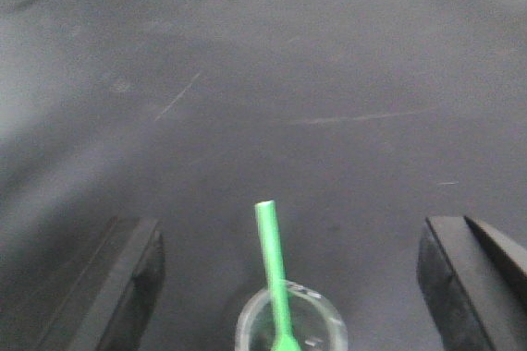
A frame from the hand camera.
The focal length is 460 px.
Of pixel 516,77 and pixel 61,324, pixel 516,77 is lower.
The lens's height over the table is 27.1cm.
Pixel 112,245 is 16.9cm above the table.
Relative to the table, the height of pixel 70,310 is 18.3cm.
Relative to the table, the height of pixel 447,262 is 18.2cm.
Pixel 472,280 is 18.6cm above the table.
